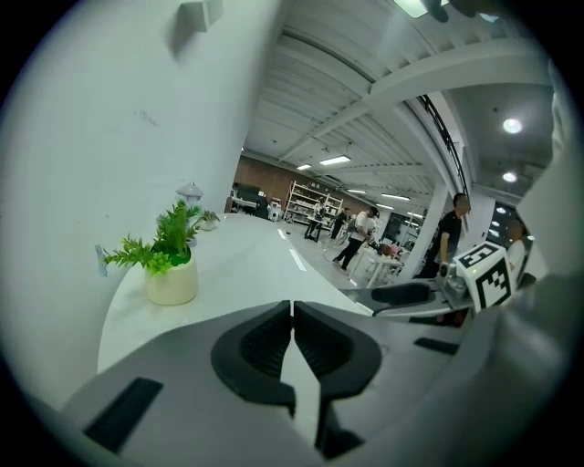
Need depth of the spot at <382, 290> from the camera. Reply in plain English.
It's about 0.2 meters away.
which is nearer, the potted plant at pixel <171, 274> or the spot at <385, 179>
Reply in plain English.
The potted plant at pixel <171, 274> is closest.
At what distance from the camera does the spot at <375, 140> appear? Reply in plain English.
The depth is 2.2 meters.
For this image, determine the depth of the spot at <378, 268>. Reply in plain English.
The depth is 2.3 meters.
i need the depth for the spot at <398, 200>
Reply in plain English.
The camera is 4.2 meters from the spot at <398, 200>.
Find the distance between the spot at <341, 196> and the camera. Reply in plain English.
5.0 meters, roughly.
Find the depth of the spot at <238, 291>. Reply in plain English.
Depth: 0.3 meters.
